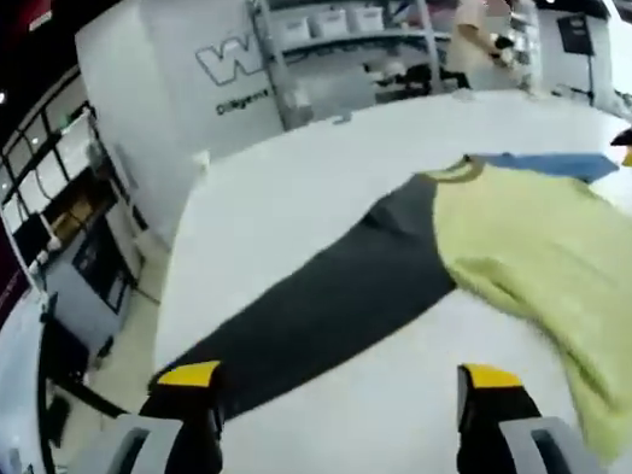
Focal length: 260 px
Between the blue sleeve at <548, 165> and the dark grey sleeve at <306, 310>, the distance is 490 millimeters.
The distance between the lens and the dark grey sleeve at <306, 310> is 234 millimeters.
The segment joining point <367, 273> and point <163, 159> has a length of 2396 millimeters.
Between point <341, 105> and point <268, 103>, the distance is 995 millimeters.
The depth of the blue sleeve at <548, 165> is 317 millimeters.
